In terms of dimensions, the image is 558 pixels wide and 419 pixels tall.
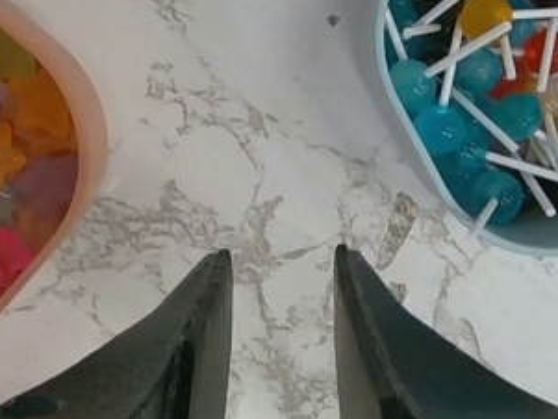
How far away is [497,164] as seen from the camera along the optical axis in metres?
0.209

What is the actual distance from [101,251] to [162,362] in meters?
0.156

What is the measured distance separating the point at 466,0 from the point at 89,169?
114 mm

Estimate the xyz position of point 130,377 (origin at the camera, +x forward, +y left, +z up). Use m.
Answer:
(0.084, 0.017, -0.019)

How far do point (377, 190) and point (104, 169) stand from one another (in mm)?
87

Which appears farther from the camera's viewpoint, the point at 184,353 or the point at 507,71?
the point at 507,71

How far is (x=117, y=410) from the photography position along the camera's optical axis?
0.073 metres

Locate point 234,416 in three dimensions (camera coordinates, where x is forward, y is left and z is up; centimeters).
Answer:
(25.3, 1.5, -7.1)

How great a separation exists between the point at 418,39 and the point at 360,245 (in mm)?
70

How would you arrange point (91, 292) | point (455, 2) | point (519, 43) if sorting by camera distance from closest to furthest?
point (455, 2)
point (519, 43)
point (91, 292)

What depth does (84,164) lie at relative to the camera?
0.619 ft

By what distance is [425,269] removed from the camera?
0.245 meters

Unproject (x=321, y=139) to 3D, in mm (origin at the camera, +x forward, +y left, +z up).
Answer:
(234, -14, 23)

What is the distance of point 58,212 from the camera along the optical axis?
0.223m

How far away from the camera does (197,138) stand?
0.232m

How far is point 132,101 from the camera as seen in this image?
229mm

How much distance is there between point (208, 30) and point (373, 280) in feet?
0.423

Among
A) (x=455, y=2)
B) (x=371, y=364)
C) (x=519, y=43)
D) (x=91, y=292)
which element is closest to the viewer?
(x=371, y=364)

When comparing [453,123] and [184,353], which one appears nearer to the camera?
[184,353]

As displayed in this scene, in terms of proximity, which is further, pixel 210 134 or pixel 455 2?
pixel 210 134

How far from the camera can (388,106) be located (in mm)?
233

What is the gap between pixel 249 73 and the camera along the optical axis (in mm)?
229

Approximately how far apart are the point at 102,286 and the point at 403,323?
0.516 feet
